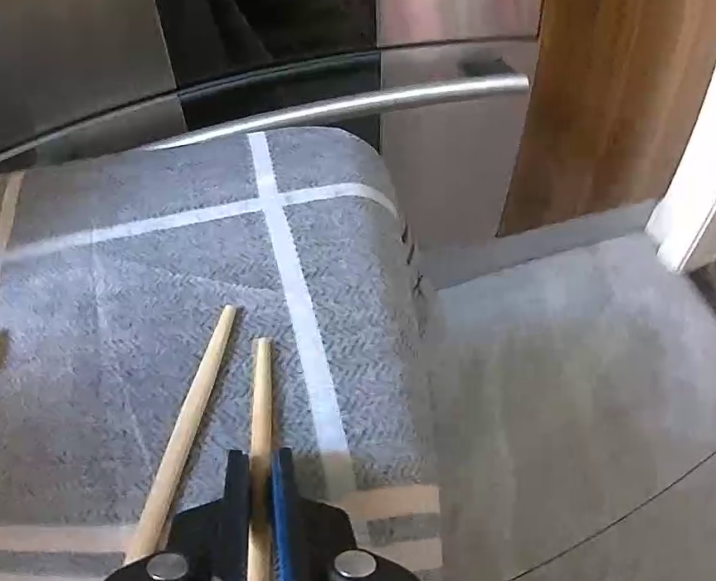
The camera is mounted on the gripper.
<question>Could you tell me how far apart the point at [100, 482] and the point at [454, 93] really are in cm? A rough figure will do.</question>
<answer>46 centimetres</answer>
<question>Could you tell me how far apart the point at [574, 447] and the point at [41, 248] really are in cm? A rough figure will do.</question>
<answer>70 centimetres</answer>
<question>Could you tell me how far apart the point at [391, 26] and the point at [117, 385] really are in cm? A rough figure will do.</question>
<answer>43 centimetres</answer>
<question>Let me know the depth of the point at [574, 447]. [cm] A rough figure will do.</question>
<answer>67 centimetres</answer>
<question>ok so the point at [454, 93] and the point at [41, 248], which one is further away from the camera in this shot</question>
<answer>The point at [454, 93]</answer>
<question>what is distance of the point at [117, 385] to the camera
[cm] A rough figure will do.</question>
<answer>14 centimetres</answer>
